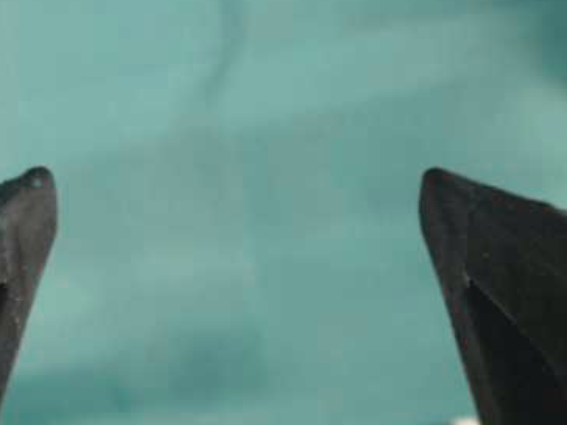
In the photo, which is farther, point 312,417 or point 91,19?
point 312,417

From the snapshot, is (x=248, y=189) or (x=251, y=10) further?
(x=248, y=189)

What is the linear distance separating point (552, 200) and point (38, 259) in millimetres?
340

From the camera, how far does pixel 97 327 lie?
0.447 meters

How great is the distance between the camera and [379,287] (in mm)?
466

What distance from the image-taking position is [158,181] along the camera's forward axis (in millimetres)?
408

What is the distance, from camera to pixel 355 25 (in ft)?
1.264

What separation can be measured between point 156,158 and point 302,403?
0.165 metres

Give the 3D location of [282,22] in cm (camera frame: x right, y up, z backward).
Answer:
(0.0, 7.3, -37.8)

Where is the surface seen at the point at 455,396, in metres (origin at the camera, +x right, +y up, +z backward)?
(0.087, -0.093, -0.517)

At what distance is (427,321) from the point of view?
485mm

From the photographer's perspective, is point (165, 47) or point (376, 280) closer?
point (165, 47)

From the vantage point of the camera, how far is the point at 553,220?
0.130 meters

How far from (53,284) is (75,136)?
7.5 cm

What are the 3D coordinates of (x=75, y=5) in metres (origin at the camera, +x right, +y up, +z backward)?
(-0.076, 0.076, -0.357)

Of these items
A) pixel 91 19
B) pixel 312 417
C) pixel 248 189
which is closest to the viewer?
pixel 91 19

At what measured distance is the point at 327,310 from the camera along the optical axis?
0.468 m

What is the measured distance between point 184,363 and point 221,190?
0.098m

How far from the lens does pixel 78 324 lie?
1.456 feet

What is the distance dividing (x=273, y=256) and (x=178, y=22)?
0.122 m

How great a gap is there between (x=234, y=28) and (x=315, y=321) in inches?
6.21

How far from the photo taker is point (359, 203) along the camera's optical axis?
0.436 m

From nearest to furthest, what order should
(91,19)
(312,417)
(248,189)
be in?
1. (91,19)
2. (248,189)
3. (312,417)
